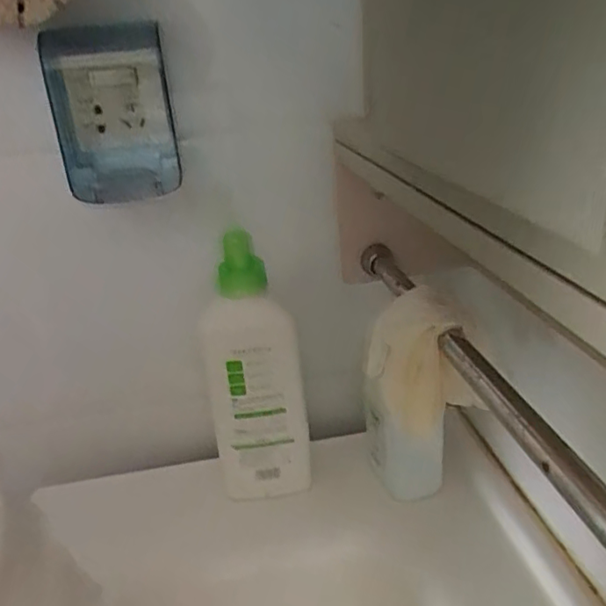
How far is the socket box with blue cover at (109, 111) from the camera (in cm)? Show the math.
Opposite edges: (93, 25), (123, 203)
Physical span ≈ 16.2 cm
Apparent span = √((123 − 93)² + (203 − 25)²) = 181 px
Focal length ≈ 600 px
Depth = focal length × physical span ÷ apparent span = 600 × 16.2 ÷ 181 = 53.7 cm
